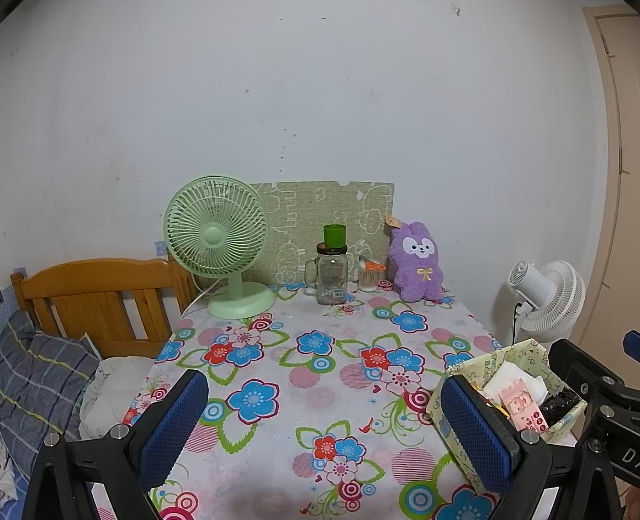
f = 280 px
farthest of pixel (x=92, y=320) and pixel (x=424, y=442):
pixel (x=92, y=320)
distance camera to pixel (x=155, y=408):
0.07 m
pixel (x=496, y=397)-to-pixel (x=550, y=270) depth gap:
0.42 m
